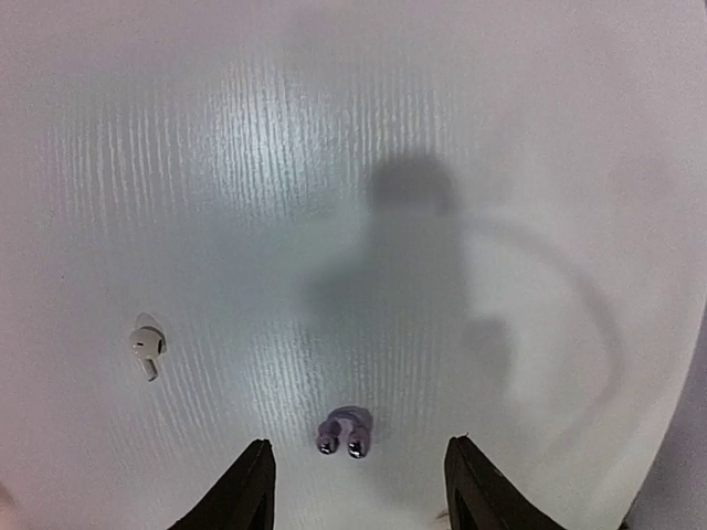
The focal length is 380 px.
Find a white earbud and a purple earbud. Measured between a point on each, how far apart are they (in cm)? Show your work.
White earbud: at (146, 350), depth ≈ 17.7 cm
Purple earbud: at (357, 434), depth ≈ 19.0 cm
Difference in the image plane ≈ 12.2 cm
Depth difference = 19.0 − 17.7 = 1.3 cm
Total distance = √(difference in the image plane² + depth difference²) = √(12.2² + 1.3²) = 12.3 cm
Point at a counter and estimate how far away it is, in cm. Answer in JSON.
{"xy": [331, 166], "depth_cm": 16.5}
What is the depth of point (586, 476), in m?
0.229
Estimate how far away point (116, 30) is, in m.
0.139
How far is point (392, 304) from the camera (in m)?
0.181
